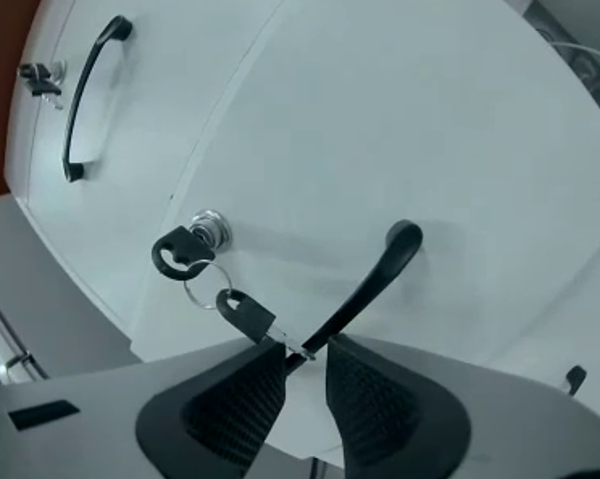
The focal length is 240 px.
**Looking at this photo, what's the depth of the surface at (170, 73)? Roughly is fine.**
9cm

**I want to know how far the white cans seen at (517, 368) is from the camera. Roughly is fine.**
not in this picture

